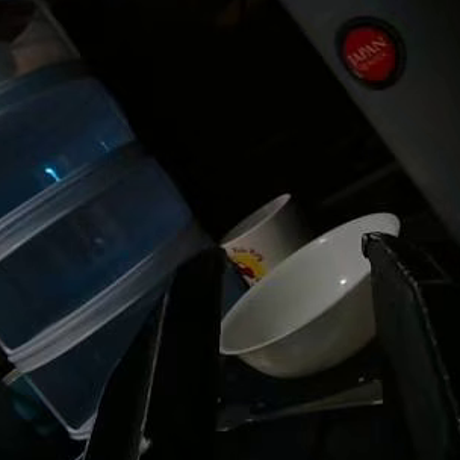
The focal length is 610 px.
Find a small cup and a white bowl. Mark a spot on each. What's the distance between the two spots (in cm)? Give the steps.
Small cup: pixel (265, 238), depth ≈ 57.9 cm
White bowl: pixel (295, 298), depth ≈ 50.2 cm
Difference across the image ≈ 4.7 cm
Depth difference = 57.9 - 50.2 = 7.7 cm
Straight-line distance = sqrt(difference across the image^2 + depth difference^2) = sqrt(4.7^2 + 7.7^2) = 9.0 cm
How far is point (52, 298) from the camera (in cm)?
60.4
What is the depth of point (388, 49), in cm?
37.8
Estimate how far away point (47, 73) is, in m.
0.60
